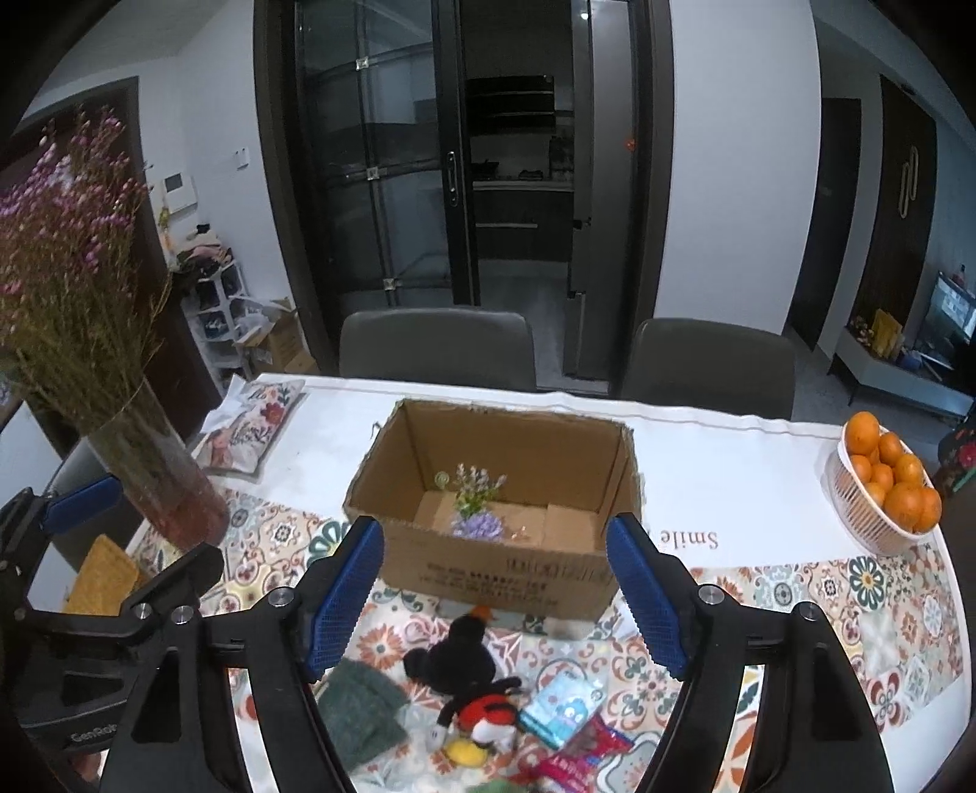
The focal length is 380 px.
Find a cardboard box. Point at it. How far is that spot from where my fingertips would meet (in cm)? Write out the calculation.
Where the fingertips would meet: pixel (496, 523), depth ≈ 12.9 cm
Cardboard box: pixel (571, 469), depth ≈ 39.0 cm
Ahead = object depth - fingertip depth = 39.0 - 12.9 = 26.1 cm
Right of the fingertips ≈ 8.1 cm
Down from the fingertips ≈ 1.5 cm
Distance = √(ahead² + right² + down²) = √(26.1² + 8.1² + 1.5²) = 27.4 cm
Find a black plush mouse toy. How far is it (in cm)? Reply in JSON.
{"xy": [455, 667], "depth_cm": 26.6}
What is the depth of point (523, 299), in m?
2.616
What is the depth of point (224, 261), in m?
1.307
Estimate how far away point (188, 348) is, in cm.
142.7
